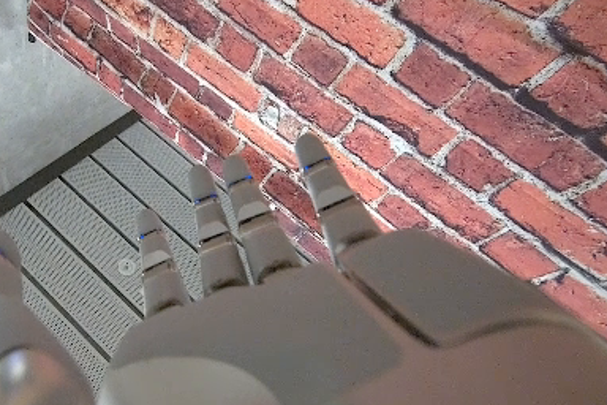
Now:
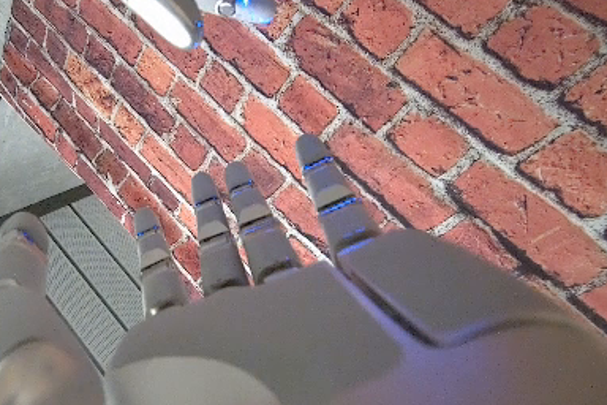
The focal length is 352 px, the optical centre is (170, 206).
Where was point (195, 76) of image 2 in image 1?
out of view
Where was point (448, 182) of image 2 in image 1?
[551, 20]
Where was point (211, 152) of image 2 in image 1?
[261, 48]
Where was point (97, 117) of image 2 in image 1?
[135, 36]
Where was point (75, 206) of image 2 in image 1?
[123, 138]
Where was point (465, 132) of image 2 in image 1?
out of view
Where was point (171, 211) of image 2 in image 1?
[225, 120]
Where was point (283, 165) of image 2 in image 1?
[346, 44]
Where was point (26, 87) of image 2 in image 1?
[58, 21]
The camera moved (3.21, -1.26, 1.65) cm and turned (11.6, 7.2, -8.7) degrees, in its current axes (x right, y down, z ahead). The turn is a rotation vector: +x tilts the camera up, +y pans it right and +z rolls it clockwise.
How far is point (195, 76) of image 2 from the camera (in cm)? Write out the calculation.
Match in image 1: out of view, so can't triangulate
Depth ≈ 65.6 cm
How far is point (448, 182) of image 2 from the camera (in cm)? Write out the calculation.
Match in image 1: (551, 20)
Lens distortion: small, but non-square pixels can throw off triangulation
Depth ≈ 48.2 cm
